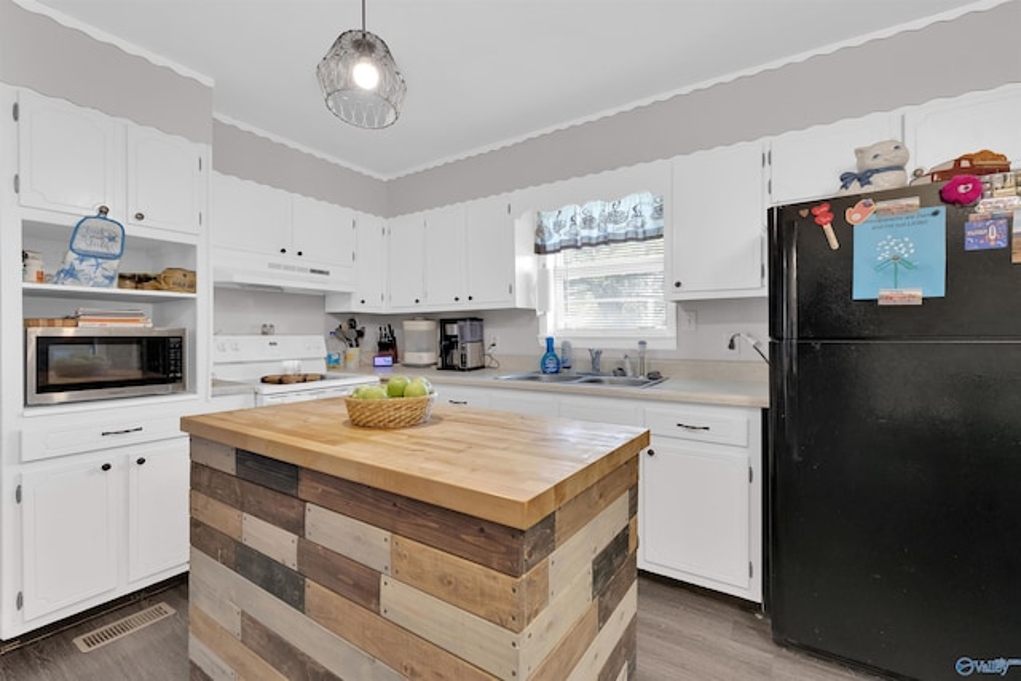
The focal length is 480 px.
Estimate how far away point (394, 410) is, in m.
1.322
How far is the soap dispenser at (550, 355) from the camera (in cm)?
320.8
